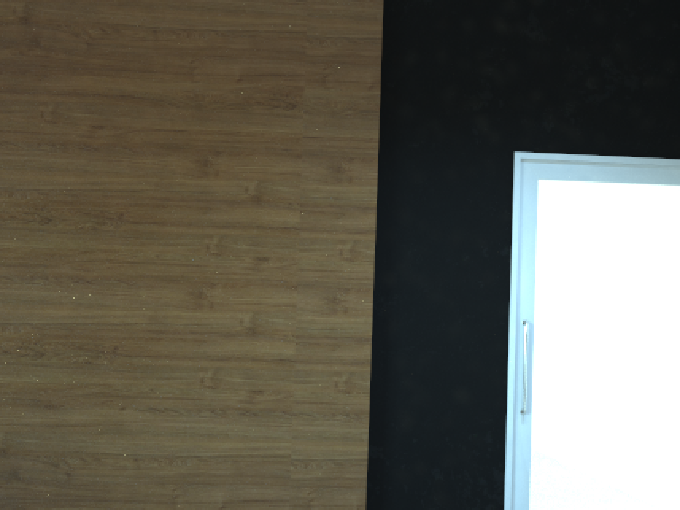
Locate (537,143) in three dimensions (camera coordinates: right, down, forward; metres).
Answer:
(1.11, -0.63, 7.95)

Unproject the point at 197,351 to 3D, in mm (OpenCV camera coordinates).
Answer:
(-766, 519, 7585)

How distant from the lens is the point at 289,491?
764 centimetres

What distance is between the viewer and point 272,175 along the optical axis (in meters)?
7.65

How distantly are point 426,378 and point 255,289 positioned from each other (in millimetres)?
1083

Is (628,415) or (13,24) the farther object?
(628,415)

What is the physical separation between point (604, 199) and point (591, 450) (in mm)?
1409

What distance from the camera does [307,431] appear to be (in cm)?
766

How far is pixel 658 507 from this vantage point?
26.4 feet

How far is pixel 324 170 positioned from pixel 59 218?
1.46 meters

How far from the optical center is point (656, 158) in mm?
8041

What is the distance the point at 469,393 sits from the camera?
7880 mm

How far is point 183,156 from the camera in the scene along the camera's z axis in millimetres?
7586

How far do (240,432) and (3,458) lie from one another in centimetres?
126

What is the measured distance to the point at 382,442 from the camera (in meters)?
7.81

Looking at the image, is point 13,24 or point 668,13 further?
point 668,13

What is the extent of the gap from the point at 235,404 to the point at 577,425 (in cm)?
193

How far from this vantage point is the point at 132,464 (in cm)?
753

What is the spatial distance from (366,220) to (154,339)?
132cm

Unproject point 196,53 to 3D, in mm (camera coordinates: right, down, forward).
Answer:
(-784, -1100, 7604)
